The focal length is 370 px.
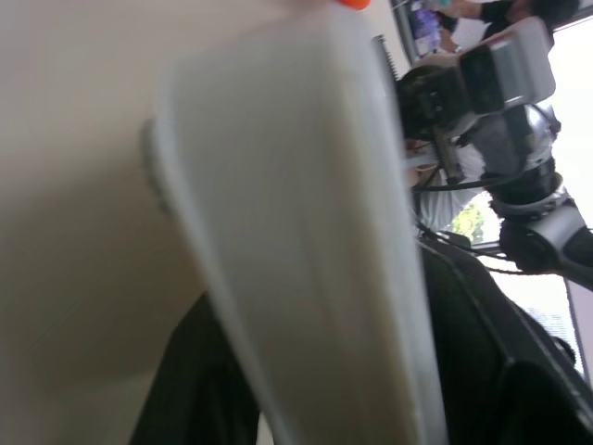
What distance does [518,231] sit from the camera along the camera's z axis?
36.1 centimetres

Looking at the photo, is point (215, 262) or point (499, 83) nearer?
point (215, 262)

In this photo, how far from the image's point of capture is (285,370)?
6.1 centimetres

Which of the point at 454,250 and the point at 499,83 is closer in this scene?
the point at 454,250

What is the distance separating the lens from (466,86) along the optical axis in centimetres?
21.7

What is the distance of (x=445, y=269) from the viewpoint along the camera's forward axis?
0.07 meters

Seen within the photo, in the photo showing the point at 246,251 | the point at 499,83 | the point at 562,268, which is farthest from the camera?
the point at 562,268

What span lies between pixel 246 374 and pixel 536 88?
23.3 cm

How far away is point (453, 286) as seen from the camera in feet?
0.21

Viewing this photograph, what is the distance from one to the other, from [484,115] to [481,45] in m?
0.04

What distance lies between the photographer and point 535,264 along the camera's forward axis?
370 mm

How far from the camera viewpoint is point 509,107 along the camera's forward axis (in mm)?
215

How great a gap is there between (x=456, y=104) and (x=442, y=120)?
0.040 ft

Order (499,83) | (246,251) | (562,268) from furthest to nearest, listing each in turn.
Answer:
(562,268)
(499,83)
(246,251)

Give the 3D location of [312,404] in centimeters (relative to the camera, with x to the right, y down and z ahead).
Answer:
(0.3, 3.1, 6.2)

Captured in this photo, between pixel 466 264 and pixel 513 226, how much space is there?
34.8 centimetres

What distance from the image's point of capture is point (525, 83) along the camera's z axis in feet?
0.68

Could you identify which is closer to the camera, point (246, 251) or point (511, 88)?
point (246, 251)

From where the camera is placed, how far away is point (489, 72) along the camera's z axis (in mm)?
207

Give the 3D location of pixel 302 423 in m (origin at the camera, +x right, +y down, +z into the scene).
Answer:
(0.001, 0.035, 0.064)

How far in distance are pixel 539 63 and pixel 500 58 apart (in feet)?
0.08

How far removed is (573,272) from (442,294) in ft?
1.22

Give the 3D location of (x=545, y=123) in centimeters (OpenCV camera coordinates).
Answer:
(16.9, -6.9, 24.5)
